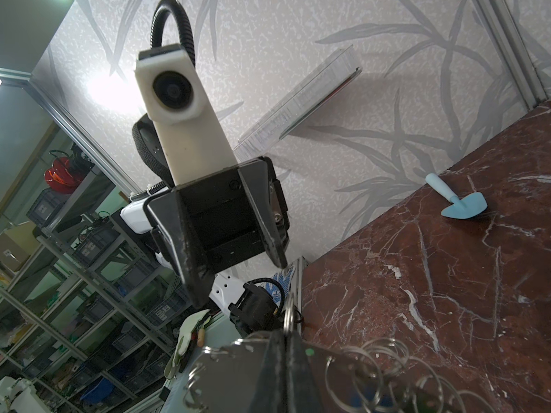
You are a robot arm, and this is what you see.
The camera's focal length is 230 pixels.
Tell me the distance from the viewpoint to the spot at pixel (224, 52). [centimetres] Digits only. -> 63.7
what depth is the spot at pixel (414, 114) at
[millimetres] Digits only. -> 627
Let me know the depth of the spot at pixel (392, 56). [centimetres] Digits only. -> 59.3
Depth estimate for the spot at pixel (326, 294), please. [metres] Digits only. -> 0.549
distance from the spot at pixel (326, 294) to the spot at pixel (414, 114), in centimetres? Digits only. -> 50.9
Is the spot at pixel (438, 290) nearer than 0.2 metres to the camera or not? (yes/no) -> No.
